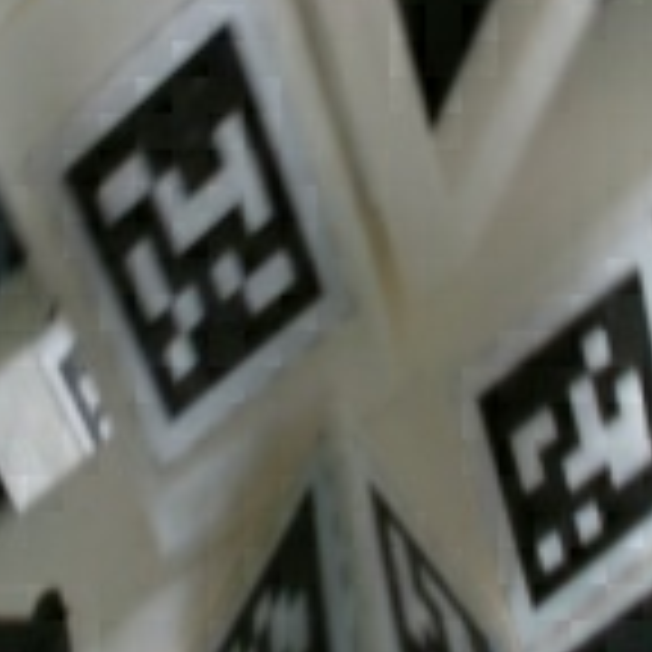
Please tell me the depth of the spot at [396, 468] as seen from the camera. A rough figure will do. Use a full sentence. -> From where the picture was taken, the spot at [396, 468] is about 8cm away.
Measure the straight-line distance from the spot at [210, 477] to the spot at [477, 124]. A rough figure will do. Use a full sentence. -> The real-world distance between the spot at [210, 477] and the spot at [477, 124] is approximately 4cm.
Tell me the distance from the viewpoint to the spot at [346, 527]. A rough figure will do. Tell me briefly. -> The depth of the spot at [346, 527] is 7cm.
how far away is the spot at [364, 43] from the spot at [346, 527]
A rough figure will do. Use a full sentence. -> The distance of the spot at [346, 527] from the spot at [364, 43] is about 3cm.
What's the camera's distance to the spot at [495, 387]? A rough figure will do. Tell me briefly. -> The depth at the spot at [495, 387] is 8cm.
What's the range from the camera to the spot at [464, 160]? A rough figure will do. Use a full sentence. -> The z-distance from the camera to the spot at [464, 160] is 8cm.
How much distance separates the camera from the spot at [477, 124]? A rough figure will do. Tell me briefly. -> The spot at [477, 124] sits 8cm from the camera.
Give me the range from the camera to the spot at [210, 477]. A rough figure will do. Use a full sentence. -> The z-distance from the camera to the spot at [210, 477] is 8cm.
